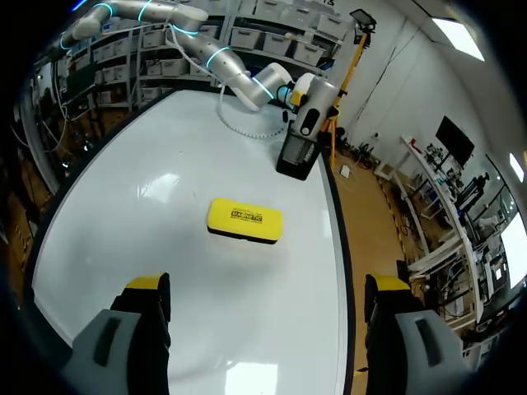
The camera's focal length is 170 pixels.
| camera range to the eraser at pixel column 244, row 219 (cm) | 25.5 |
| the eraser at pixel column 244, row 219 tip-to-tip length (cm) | 11.5 |
